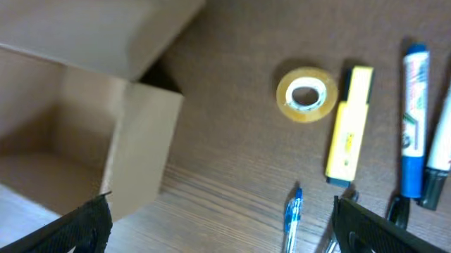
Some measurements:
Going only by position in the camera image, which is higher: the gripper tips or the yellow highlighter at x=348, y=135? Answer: the yellow highlighter at x=348, y=135
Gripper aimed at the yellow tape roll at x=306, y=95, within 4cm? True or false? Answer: false
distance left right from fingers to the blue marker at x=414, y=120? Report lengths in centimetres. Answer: right by 17.3cm
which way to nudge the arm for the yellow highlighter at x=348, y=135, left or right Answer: right
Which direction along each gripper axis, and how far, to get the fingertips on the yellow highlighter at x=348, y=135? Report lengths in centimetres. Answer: right by 12.0cm, down by 2.9cm and forward by 12.5cm
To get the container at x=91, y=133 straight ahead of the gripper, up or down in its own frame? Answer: down
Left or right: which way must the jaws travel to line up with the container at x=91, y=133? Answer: left
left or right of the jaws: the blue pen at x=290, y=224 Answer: right
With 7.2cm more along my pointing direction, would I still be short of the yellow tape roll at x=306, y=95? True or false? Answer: true
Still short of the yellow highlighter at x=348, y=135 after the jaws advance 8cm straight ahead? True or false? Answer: true
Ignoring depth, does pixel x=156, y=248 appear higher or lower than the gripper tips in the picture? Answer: lower
